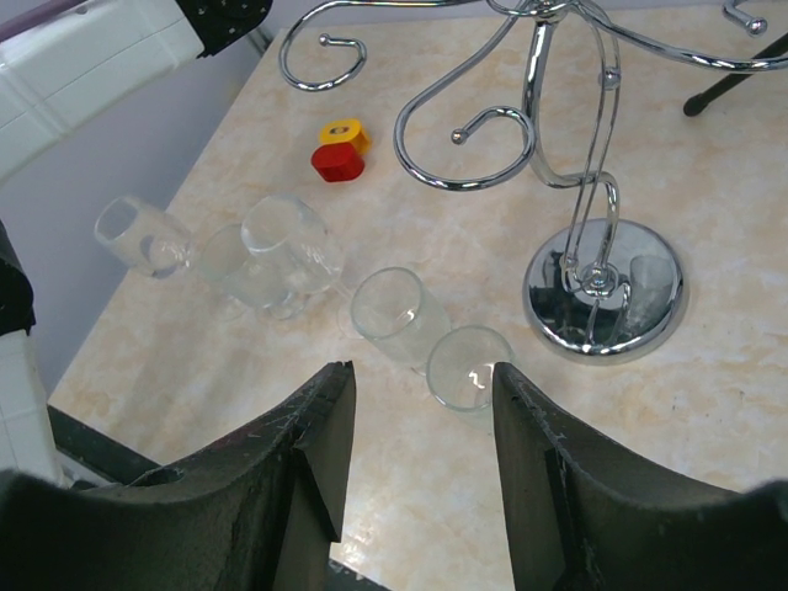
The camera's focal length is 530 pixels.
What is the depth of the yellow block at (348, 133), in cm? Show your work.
Real span: about 6.4 cm
Edges: (324, 128), (370, 139)
Span in the image = sqrt((370 - 324)^2 + (139 - 128)^2) = 47 px
Distance = focal length * real span / span in the image = 530 * 6.4 / 47 = 72.2 cm
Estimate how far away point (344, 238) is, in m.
0.65
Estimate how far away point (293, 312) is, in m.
0.62
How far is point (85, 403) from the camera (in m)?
0.68
